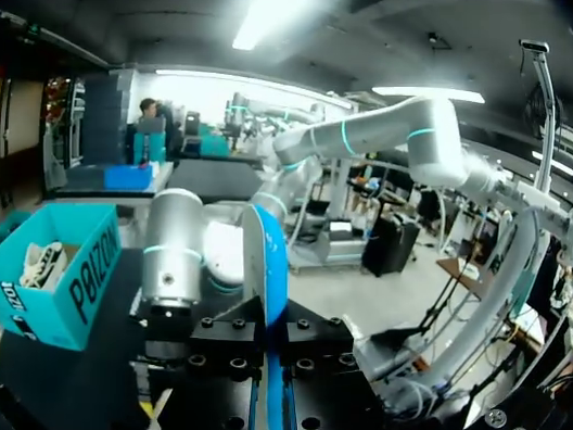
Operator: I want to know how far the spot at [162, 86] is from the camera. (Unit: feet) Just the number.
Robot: 10.6
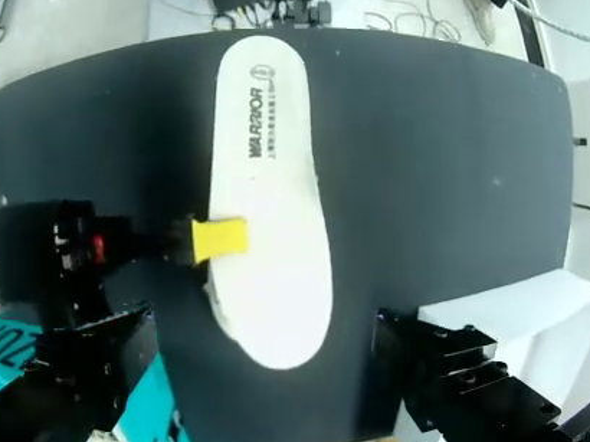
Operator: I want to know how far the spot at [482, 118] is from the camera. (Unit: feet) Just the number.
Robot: 1.2
